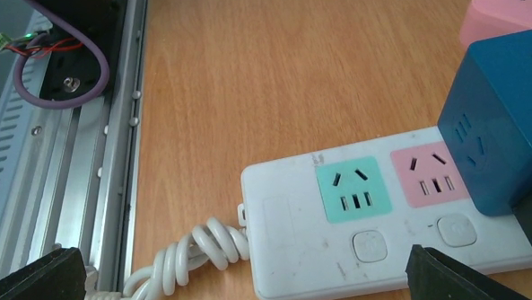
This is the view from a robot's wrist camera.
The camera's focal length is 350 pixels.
[request] If the end effector should aim straight at the blue adapter cube at pixel (x=484, y=121), what in-plane move is needed?
[reply] right 10.1 cm, then up 1.6 cm
[request] If the hand keeps moving straight where it points, how far until the fingertips are level with the blue adapter cube at pixel (x=484, y=121)?
[reply] 6.6 cm
